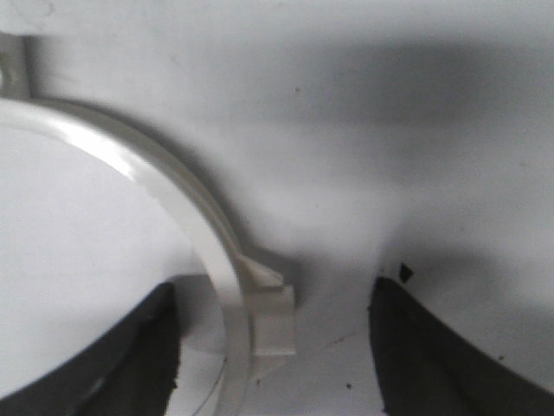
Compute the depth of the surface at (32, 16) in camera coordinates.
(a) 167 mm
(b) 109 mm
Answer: (b) 109 mm
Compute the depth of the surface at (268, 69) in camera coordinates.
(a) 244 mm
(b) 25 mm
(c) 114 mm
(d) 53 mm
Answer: (c) 114 mm
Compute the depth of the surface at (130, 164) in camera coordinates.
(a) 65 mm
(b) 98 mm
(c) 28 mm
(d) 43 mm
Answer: (b) 98 mm
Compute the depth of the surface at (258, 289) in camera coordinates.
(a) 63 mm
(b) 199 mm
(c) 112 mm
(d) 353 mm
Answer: (c) 112 mm
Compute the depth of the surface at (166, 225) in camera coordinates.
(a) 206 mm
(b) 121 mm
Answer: (b) 121 mm
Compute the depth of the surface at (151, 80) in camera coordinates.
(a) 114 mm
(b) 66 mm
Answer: (a) 114 mm
